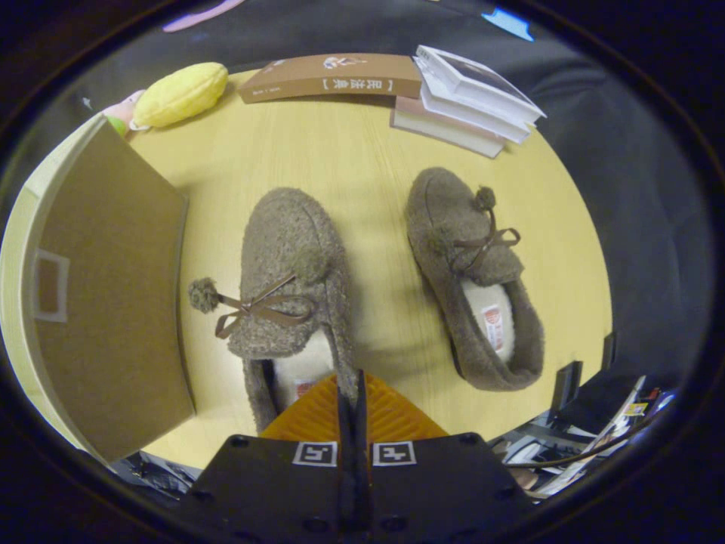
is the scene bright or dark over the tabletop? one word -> Bright
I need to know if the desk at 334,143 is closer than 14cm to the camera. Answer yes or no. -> no
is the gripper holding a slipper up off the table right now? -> No, both slippers are on the table.
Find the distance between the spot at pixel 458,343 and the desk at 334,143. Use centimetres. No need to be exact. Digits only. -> 28
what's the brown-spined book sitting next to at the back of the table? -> It's next to a stack of white books.
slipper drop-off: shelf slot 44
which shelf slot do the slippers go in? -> Slot 44
